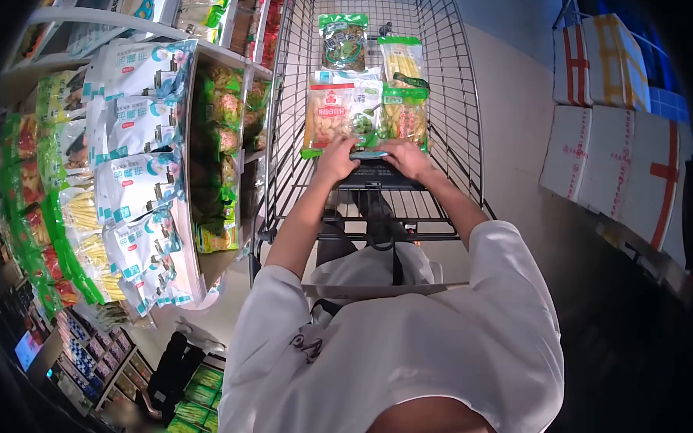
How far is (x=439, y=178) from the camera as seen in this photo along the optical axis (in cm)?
44.8

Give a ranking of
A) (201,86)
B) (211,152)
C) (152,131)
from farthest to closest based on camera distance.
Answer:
(211,152) > (201,86) > (152,131)

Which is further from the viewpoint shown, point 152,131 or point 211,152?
point 211,152

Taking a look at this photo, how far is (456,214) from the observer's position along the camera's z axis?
1.346 feet

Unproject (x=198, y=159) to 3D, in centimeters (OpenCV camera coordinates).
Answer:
(-52.8, -20.3, 72.0)

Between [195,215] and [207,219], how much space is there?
0.05m

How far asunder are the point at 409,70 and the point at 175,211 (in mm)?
842

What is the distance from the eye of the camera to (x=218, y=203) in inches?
33.61

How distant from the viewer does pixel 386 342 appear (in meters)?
0.24

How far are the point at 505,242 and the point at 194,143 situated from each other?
90.2cm

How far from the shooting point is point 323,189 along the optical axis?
1.424 ft

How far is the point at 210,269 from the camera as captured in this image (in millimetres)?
871

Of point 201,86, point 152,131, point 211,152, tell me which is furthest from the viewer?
point 211,152

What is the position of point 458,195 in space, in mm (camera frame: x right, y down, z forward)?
(210, -39, 415)

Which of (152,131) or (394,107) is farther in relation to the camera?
(394,107)

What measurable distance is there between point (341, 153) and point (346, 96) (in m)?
0.23

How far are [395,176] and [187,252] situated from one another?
65.1 cm

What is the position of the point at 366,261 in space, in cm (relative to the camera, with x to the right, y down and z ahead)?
(4.8, 10.7, 56.8)

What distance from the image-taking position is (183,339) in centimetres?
192.4

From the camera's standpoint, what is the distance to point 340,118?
631 mm

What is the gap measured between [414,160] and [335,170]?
16.9 cm

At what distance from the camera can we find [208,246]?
87.8 centimetres
